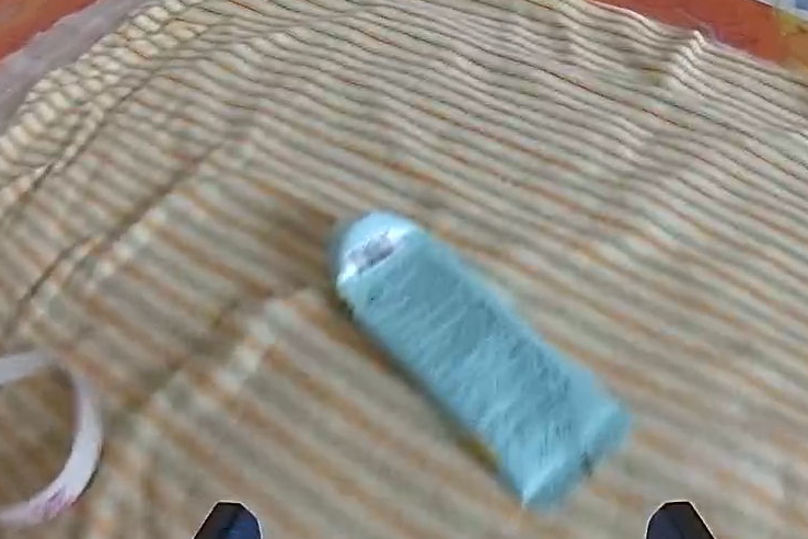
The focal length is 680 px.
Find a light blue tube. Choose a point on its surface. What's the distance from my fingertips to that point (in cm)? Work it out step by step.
Where the fingertips would meet: pixel (459, 522), depth ≈ 12.9 cm
Light blue tube: pixel (480, 354), depth ≈ 18.6 cm
Forward = object depth − fingertip depth = 18.6 − 12.9 = 5.7 cm
Right of the fingertips ≈ 0.6 cm
Down from the fingertips ≈ -3.1 cm
Straight-line distance = √(forward² + right² + down²) = √(5.7² + 0.6² + (-3.1)²) = 6.5 cm
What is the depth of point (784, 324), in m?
0.202
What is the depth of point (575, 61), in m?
0.285
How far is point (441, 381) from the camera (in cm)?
18.4
